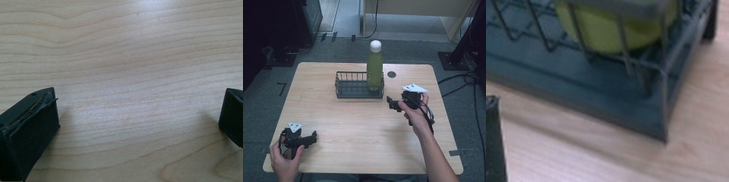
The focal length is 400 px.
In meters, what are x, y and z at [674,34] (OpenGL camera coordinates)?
(0.038, 0.032, -0.220)

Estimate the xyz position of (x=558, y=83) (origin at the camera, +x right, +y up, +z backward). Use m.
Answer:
(-0.031, 0.005, -0.267)

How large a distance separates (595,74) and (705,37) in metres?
0.088

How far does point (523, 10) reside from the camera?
0.985 feet

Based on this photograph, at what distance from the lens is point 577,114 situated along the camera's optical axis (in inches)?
10.51

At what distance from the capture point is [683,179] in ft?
0.736

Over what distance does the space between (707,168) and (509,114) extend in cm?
13.5

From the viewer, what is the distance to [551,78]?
27.1 centimetres

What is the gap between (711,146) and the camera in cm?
23.3

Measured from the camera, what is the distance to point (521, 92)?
287mm

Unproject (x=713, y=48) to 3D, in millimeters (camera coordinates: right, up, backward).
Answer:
(77, 31, -282)

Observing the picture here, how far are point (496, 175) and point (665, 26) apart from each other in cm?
12.4

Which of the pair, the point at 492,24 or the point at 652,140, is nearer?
the point at 652,140

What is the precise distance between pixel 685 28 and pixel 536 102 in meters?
0.120

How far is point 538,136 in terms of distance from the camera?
0.858ft

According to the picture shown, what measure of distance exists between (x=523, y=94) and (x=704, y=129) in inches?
4.97

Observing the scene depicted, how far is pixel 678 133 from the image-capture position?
243mm

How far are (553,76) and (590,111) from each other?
35mm

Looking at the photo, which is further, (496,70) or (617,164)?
(496,70)

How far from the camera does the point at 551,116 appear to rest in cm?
26.9
